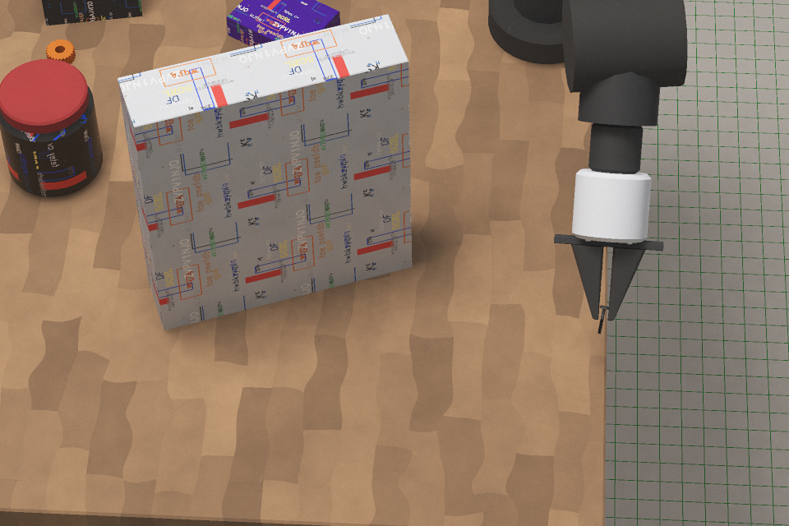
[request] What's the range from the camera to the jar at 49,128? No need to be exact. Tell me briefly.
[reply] 2.2 m or so.
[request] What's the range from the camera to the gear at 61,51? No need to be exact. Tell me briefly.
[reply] 2.4 m or so.
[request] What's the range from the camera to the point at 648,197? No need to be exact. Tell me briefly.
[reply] 2.0 m or so.
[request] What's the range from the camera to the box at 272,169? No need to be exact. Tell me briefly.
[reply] 2.0 m or so.
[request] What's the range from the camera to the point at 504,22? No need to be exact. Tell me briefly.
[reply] 2.3 m or so.
